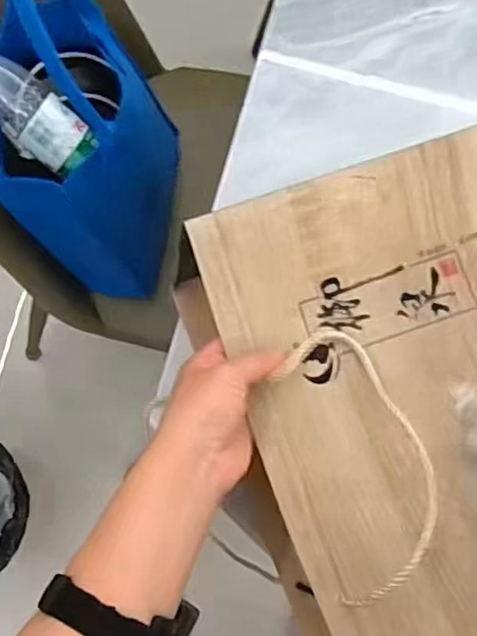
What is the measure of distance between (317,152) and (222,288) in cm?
22.3

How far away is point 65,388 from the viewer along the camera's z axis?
1.26m

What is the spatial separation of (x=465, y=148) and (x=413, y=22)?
0.777ft

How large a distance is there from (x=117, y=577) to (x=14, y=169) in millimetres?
532

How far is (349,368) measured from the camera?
1.464ft

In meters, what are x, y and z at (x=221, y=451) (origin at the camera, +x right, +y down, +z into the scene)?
(-0.012, 0.084, 0.371)

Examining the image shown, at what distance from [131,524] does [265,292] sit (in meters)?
0.19

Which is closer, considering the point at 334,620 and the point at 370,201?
the point at 334,620

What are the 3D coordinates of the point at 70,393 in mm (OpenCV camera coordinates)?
(-364, 166, 1259)

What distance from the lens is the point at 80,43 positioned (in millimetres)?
606

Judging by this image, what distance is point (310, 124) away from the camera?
24.13 inches

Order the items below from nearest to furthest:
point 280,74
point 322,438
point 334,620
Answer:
point 334,620 → point 322,438 → point 280,74

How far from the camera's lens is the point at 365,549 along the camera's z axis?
0.41 m

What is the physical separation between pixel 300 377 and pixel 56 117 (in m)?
0.40

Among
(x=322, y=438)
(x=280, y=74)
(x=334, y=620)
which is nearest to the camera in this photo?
(x=334, y=620)

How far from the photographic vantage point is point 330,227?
459 millimetres

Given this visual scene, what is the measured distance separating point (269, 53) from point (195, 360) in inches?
13.58

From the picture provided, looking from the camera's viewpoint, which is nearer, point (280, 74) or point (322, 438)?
point (322, 438)

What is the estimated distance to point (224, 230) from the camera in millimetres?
432

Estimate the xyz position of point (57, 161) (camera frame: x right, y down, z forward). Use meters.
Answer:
(-0.197, -0.164, 0.656)

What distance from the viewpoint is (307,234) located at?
452 millimetres

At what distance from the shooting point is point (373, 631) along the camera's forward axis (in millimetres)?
390
